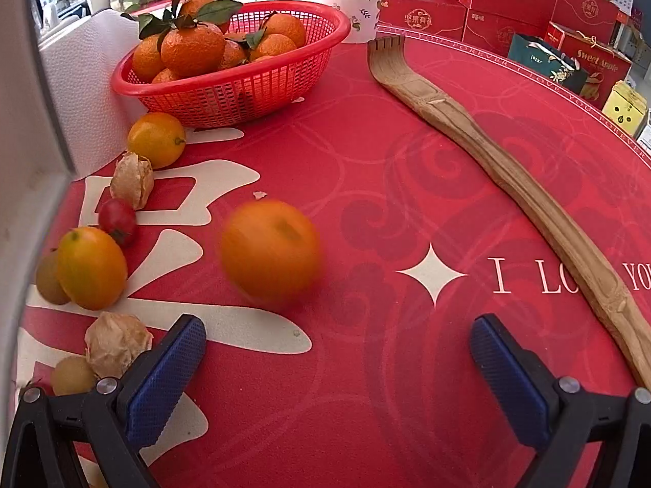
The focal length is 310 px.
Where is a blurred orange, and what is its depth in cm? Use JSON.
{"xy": [271, 251], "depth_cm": 9.7}
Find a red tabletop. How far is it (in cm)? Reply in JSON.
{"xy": [396, 417], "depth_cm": 9.4}
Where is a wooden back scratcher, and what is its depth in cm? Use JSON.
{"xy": [524, 197], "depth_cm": 14.3}
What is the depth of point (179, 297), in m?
0.12
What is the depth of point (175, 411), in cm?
9.2
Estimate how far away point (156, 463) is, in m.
0.08
